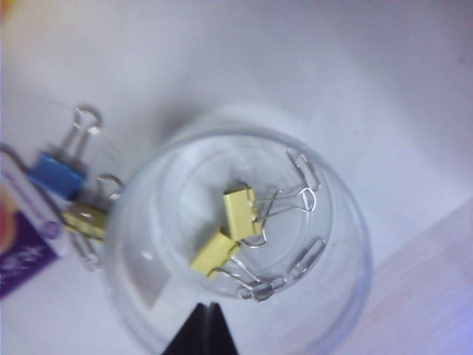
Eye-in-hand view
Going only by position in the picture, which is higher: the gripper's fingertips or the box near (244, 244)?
the box near (244, 244)
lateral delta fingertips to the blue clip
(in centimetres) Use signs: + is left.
8.8
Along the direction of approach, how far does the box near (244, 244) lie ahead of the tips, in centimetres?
8.2
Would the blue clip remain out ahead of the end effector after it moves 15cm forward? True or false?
false
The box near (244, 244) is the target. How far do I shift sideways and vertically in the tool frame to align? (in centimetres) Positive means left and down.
(-0.9, 4.5)
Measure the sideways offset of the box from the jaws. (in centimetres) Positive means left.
-0.9
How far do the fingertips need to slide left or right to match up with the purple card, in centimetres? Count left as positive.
11.6
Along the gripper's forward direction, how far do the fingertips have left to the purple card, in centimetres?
8.2
